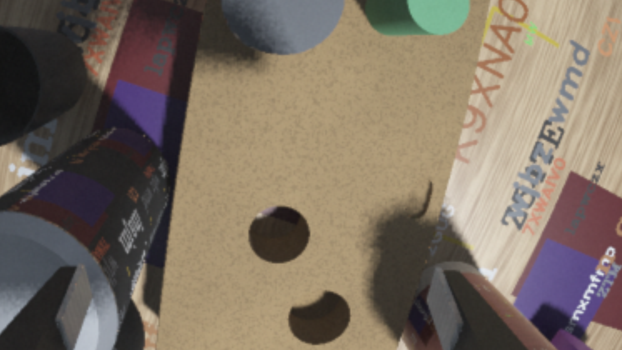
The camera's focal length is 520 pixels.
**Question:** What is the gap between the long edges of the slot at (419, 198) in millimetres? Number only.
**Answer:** 11

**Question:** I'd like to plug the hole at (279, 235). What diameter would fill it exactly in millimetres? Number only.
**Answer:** 27

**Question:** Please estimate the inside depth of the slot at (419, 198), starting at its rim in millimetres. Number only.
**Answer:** 3

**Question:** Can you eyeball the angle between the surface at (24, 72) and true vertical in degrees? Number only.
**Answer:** 90

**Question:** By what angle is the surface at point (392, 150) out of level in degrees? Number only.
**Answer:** 0

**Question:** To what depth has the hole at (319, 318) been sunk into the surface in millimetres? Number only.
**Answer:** 24

